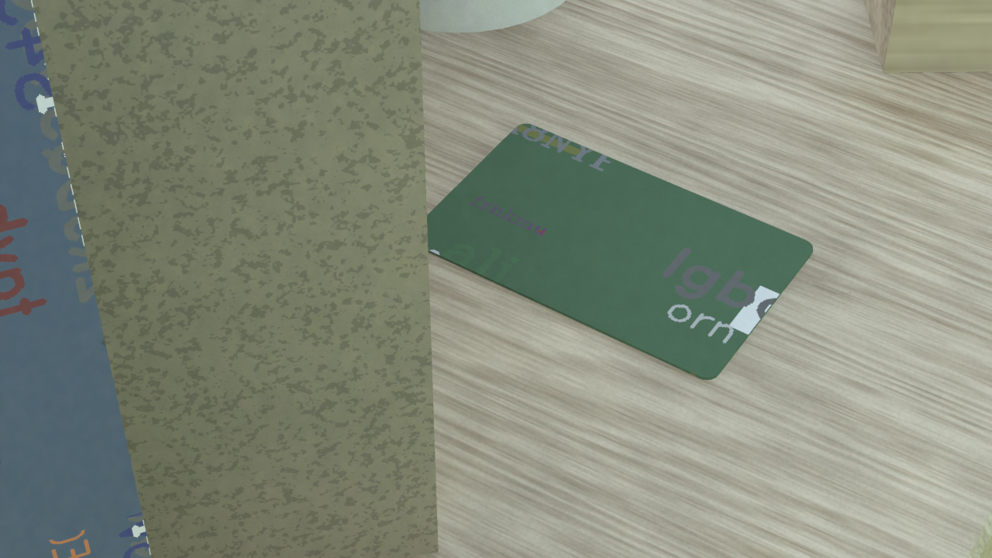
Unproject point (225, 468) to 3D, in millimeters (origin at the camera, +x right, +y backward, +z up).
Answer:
(-52, -356, -36)

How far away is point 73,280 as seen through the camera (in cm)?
20.2

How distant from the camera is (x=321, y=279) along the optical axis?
0.326 metres

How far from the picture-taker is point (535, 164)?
47.5cm

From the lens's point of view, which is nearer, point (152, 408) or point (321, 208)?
point (321, 208)

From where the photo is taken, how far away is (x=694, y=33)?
51.5cm

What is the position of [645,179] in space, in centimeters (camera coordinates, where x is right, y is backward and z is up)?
(3.8, -47.1, 2.5)

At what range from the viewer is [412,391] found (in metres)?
0.352

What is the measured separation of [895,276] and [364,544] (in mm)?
150

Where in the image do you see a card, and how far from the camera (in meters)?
[616, 249], 0.453 meters

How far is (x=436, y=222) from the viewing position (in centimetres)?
45.9

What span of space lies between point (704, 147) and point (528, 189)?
0.049m

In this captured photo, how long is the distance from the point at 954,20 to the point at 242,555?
9.52 inches

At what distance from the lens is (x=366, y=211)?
0.317 metres

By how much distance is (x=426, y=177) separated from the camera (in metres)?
0.472

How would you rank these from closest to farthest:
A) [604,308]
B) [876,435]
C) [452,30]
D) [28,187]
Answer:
[28,187] < [876,435] < [604,308] < [452,30]

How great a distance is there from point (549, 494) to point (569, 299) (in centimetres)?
5.9

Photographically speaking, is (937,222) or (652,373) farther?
(937,222)
